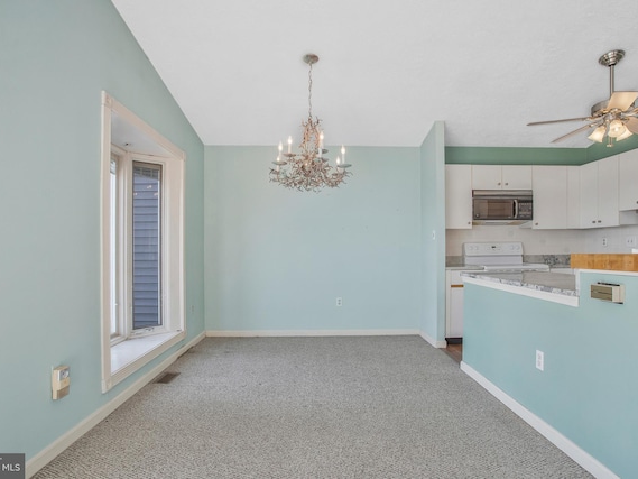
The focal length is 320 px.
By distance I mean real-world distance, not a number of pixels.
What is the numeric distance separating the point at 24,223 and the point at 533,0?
3.53 m

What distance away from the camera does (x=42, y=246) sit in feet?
5.44

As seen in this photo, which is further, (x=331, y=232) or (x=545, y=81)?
(x=331, y=232)

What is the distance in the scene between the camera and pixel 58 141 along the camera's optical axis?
5.81 feet

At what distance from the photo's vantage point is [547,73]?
3127 millimetres

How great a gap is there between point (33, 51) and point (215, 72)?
1650mm

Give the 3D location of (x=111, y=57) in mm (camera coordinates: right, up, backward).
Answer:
(-1478, 1290, -2249)

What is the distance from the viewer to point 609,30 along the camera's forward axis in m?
2.66

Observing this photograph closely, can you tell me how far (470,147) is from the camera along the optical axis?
14.5 feet

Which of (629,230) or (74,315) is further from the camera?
(629,230)

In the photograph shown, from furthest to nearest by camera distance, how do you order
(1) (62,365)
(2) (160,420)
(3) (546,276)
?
(3) (546,276) > (2) (160,420) > (1) (62,365)

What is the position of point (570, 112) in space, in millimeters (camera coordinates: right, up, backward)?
(2714, 1374, -3643)

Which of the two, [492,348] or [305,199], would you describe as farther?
[305,199]

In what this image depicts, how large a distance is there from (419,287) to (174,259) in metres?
3.04

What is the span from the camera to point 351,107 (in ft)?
11.8

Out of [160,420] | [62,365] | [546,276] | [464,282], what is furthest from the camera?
[464,282]

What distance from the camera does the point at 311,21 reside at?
99.9 inches

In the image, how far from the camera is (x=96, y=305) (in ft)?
6.88

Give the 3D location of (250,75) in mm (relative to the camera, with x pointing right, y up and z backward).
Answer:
(-664, 1573, -3098)

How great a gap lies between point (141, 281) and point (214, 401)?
166 cm

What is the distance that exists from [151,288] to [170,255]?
1.37 feet

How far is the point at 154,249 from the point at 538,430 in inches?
142

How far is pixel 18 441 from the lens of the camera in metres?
1.51
